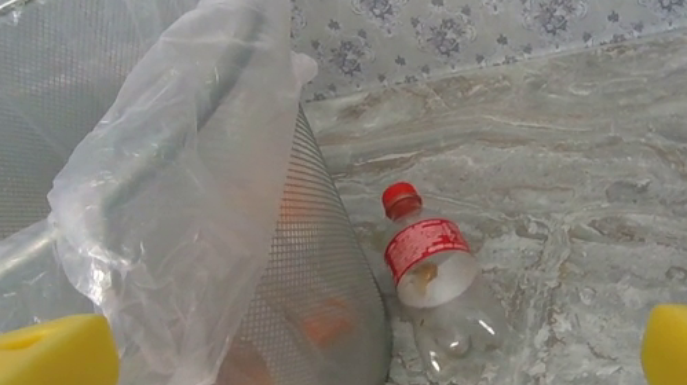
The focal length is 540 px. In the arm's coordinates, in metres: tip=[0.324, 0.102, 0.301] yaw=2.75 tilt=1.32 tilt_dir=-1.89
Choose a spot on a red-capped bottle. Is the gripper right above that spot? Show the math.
Red-capped bottle: pixel (459, 318)
Going straight down, the gripper lands: below the picture
Gap right in the picture: about -0.026 m
Gap up in the picture: about 0.165 m
Picture right, in the arm's axes = (cos(yaw), sin(yaw)) = (cos(2.75), sin(2.75)) = (-0.924, 0.382)
Picture up, in the arm's axes = (-sin(yaw), cos(yaw)) = (-0.382, -0.924)
Move = gap right * picture right + gap up * picture up = -0.026 * (-0.924, 0.382) + 0.165 * (-0.382, -0.924) = (-0.039, -0.162) m
New position = tip + move = (0.324, 0.102) + (-0.039, -0.162) = (0.285, -0.060) m
Distance to move = sqrt((-0.039)^2 + (-0.162)^2) = 0.167 m
Lined up (within 0.02 m)? 0.167 >= 0.02, so no
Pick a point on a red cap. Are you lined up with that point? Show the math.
Red cap: pixel (397, 197)
Going straight down, the gripper lands: below the picture
Gap right in the picture: about -0.053 m
Gap up in the picture: about 0.245 m
Picture right, in the arm's axes = (cos(yaw), sin(yaw)) = (cos(2.75), sin(2.75)) = (-0.924, 0.382)
Picture up, in the arm's axes = (-sin(yaw), cos(yaw)) = (-0.382, -0.924)
Move = gap right * picture right + gap up * picture up = -0.053 * (-0.924, 0.382) + 0.245 * (-0.382, -0.924) = (-0.045, -0.247) m
New position = tip + move = (0.324, 0.102) + (-0.045, -0.247) = (0.279, -0.145) m
Distance to move = sqrt((-0.045)^2 + (-0.247)^2) = 0.251 m
Lined up (within 0.02 m)? 0.251 >= 0.02, so no
